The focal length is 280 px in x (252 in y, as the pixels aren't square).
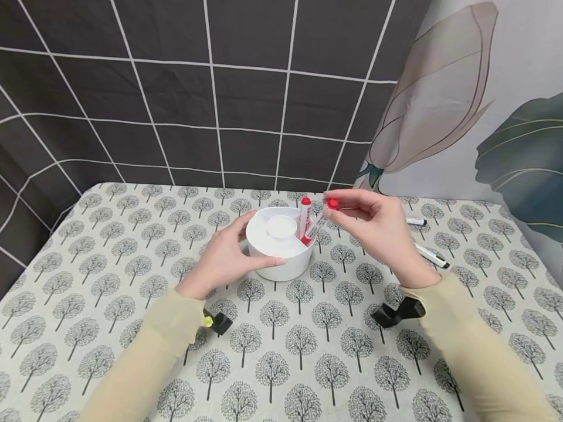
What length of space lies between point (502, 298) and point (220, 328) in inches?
19.53

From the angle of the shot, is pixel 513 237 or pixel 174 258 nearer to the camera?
pixel 174 258

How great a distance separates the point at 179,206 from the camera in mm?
625

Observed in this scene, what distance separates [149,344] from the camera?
13.42 inches

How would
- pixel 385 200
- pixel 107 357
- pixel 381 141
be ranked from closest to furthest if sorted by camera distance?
pixel 385 200, pixel 107 357, pixel 381 141

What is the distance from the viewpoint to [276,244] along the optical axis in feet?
1.447

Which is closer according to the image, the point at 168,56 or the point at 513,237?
the point at 168,56

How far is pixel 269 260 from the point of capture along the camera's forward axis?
42.0cm

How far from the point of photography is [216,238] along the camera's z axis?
16.66 inches

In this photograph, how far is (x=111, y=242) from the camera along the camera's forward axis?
54.5cm

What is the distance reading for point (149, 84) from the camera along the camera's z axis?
0.462m

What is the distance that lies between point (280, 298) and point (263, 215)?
16.7cm

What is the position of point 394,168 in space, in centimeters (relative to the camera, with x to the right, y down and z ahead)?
(24.3, -10.2, 59.9)

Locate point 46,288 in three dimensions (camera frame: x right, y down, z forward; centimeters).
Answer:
(-41.8, 15.3, 47.4)

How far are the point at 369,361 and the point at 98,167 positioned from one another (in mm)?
690

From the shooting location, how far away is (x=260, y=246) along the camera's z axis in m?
0.439

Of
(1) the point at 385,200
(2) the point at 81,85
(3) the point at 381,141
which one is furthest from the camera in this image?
(3) the point at 381,141

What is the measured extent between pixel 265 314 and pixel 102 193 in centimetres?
49.0

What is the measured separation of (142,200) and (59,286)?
0.796ft

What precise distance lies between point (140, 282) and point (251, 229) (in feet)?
0.786

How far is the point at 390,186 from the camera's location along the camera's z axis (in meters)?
0.649

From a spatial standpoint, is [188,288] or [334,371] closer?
[188,288]

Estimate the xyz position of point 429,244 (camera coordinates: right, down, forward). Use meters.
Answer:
(0.304, 0.078, 0.579)
